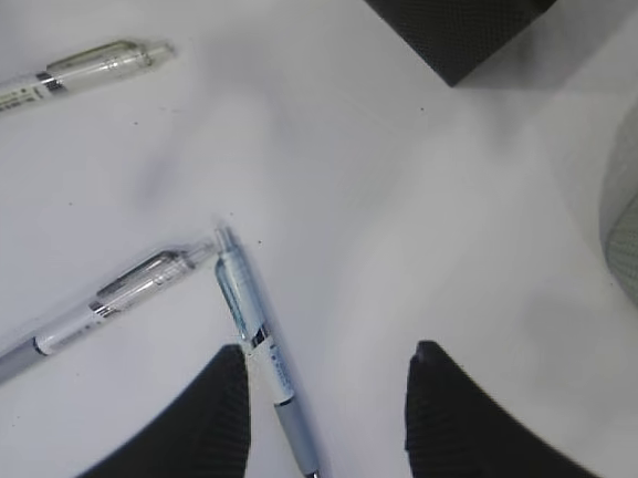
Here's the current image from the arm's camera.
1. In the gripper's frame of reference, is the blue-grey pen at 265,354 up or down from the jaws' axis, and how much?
down by 0.091 metres
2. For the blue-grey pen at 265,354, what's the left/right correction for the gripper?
left by 0.029 metres
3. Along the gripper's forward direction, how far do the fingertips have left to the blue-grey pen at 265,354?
roughly 0.128 metres
